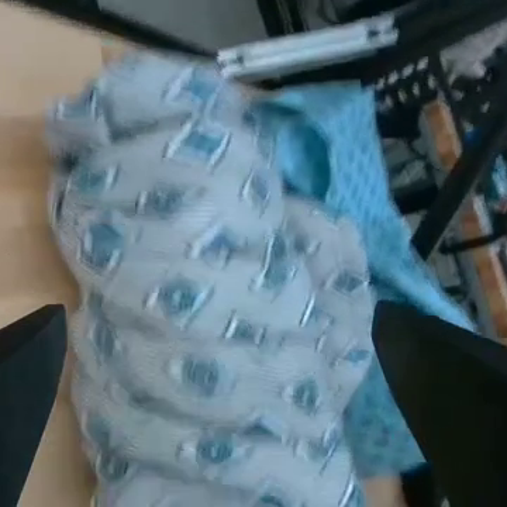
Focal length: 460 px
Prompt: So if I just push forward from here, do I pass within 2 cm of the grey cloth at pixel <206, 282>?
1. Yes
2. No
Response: 1

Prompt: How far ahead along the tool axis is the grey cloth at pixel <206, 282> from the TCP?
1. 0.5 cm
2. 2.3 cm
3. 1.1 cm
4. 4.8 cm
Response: 4

